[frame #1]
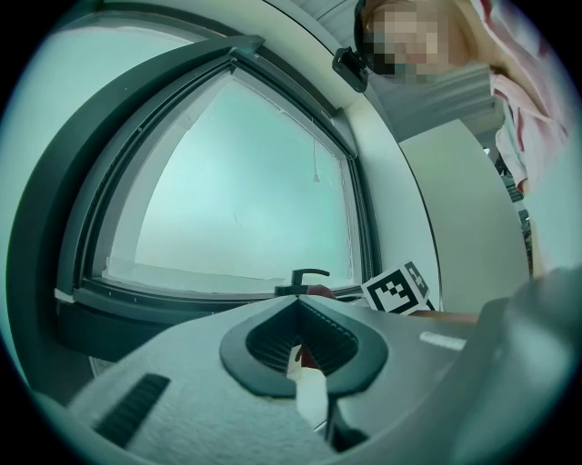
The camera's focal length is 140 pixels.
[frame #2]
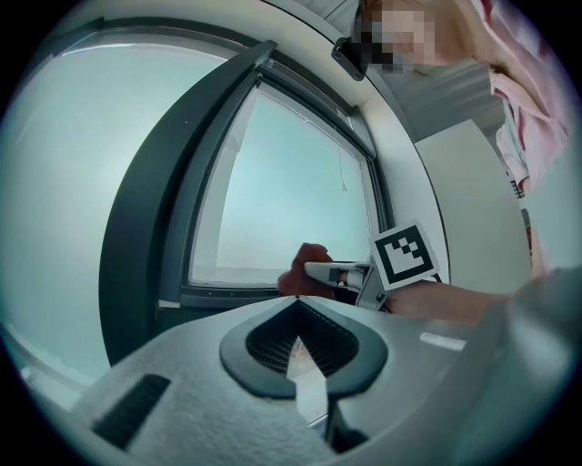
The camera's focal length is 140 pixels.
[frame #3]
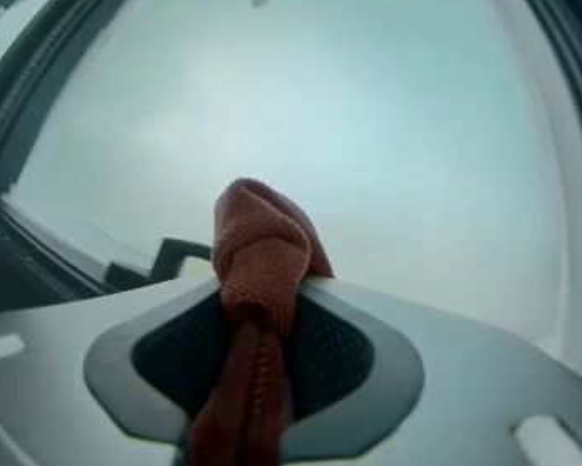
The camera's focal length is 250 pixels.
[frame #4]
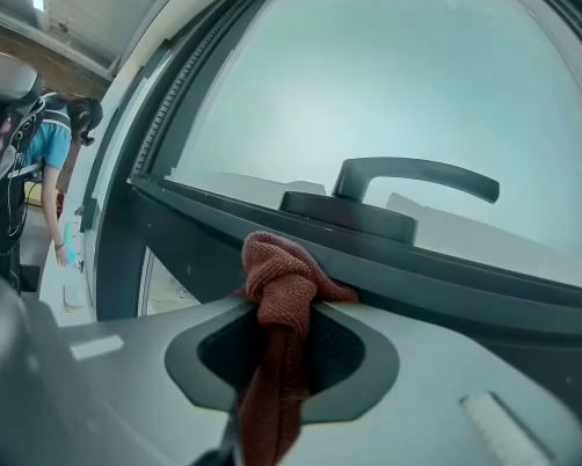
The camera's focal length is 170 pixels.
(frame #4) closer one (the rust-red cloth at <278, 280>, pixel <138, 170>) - the rust-red cloth at <278, 280>
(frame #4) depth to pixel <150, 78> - 0.98m
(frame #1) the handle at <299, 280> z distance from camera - 0.33m
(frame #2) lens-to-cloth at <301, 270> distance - 0.24m
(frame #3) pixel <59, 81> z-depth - 0.30m
